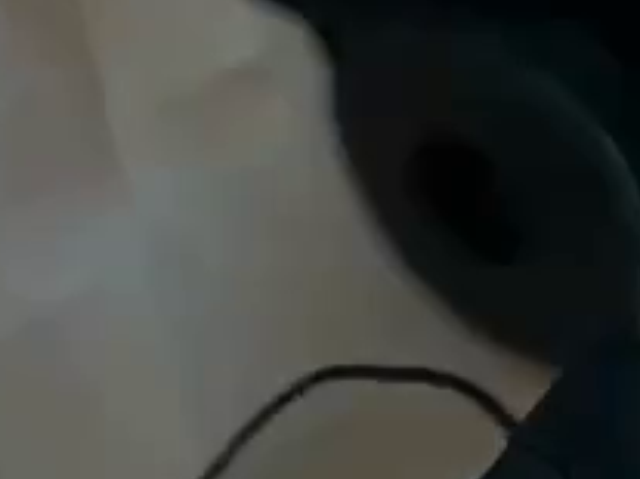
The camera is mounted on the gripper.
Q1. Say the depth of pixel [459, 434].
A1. The depth is 7.2 in.

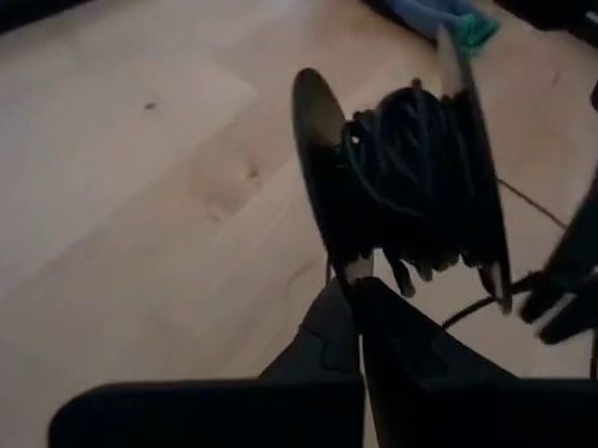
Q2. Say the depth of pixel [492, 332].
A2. The depth is 7.8 in.

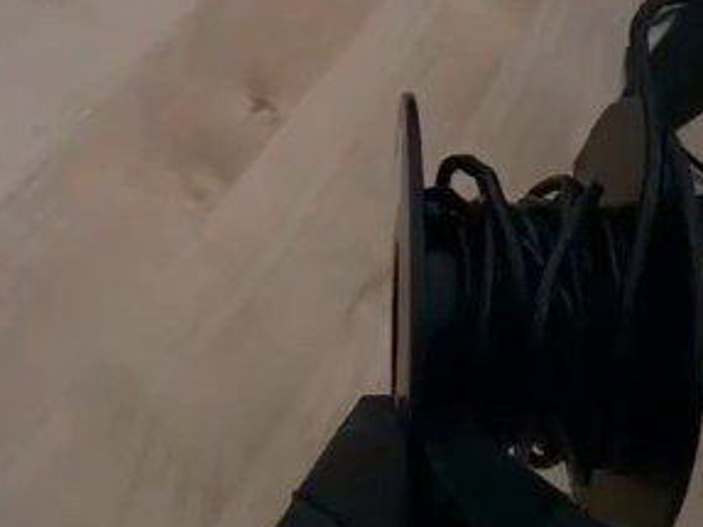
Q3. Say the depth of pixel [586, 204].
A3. The depth is 4.9 in.

